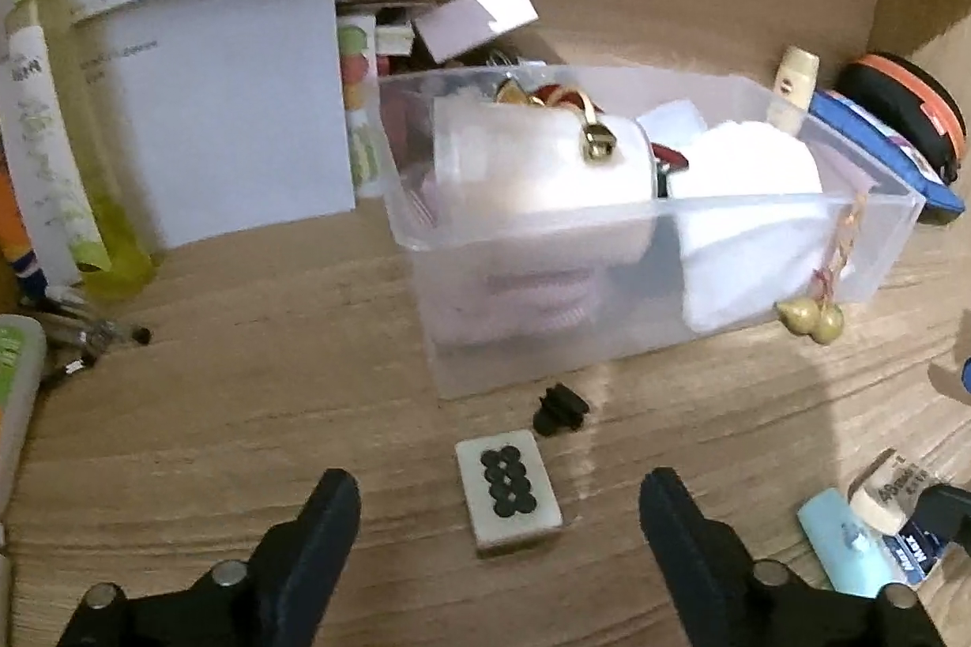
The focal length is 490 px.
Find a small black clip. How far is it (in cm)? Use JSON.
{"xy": [562, 410], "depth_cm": 16.6}
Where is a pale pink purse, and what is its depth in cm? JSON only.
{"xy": [541, 170], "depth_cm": 12.8}
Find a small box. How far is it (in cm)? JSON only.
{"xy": [479, 15], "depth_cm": 24.5}
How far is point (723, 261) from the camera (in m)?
0.17
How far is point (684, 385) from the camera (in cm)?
18.5
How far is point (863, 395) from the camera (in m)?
0.18
